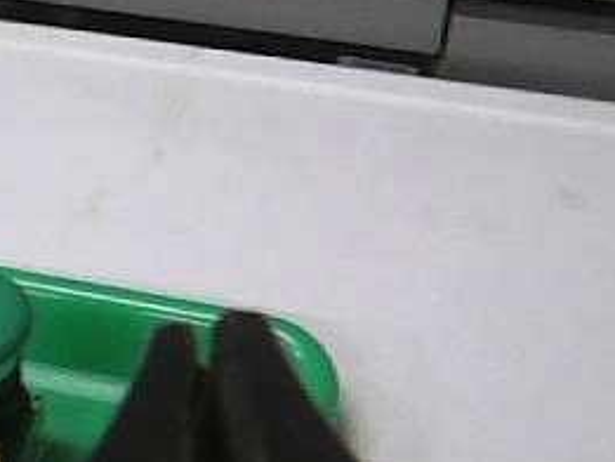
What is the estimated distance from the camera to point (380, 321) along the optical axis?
442 mm

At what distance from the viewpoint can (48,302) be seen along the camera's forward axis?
40.6 centimetres

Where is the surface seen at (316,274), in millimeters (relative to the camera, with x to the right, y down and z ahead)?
(3, 17, 457)

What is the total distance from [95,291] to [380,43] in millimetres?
219

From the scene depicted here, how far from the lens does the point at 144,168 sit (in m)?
0.50

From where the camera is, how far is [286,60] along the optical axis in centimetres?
56.2

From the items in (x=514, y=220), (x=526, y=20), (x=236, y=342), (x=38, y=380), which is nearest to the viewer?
(x=236, y=342)

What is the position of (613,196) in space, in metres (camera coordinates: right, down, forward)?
(0.126, -0.015, 0.500)

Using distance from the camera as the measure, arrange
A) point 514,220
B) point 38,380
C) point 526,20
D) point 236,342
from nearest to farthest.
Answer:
point 236,342 → point 38,380 → point 514,220 → point 526,20

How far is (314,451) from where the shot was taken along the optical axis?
8.9 centimetres

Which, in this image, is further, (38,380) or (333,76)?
(333,76)

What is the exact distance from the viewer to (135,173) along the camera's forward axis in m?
0.49

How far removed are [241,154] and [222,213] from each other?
39 mm

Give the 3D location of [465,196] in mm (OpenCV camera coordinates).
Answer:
(66, -15, 495)

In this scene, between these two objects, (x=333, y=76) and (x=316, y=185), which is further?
(x=333, y=76)

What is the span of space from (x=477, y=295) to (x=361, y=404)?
0.233 ft

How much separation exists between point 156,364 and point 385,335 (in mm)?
338

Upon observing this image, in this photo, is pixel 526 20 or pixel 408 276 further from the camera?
pixel 526 20

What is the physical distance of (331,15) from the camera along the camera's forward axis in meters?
0.55

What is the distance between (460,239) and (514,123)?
83 millimetres

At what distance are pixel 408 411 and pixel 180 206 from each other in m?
0.13

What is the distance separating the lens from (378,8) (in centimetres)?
54.6

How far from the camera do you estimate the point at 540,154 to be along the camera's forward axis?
51.8 cm
